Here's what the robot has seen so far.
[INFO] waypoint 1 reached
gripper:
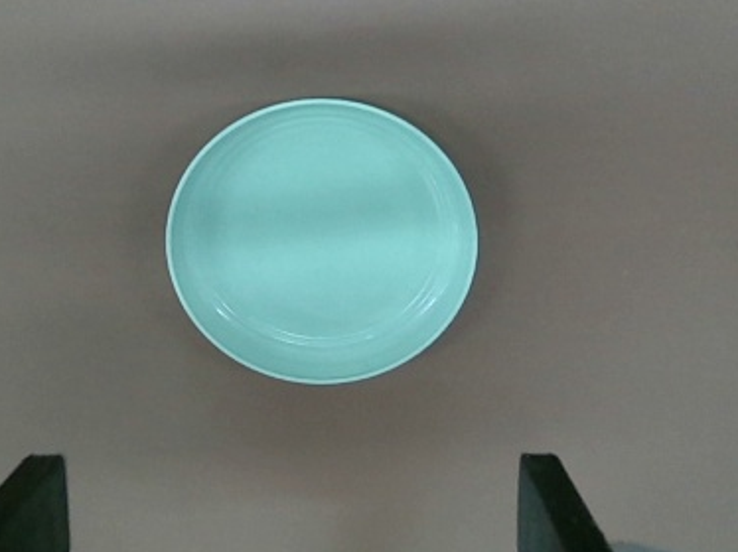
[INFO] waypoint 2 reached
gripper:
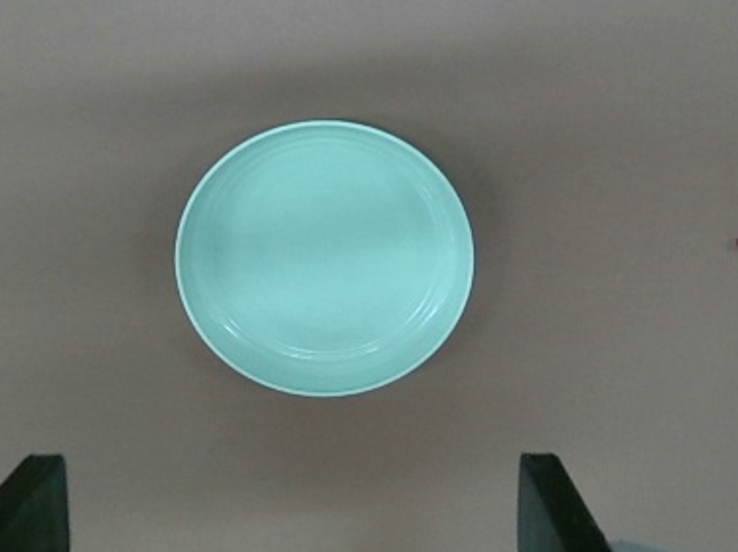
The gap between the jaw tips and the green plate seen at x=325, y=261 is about 36.2 centimeters.
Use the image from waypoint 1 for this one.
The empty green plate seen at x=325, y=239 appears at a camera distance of 50.4 centimeters.
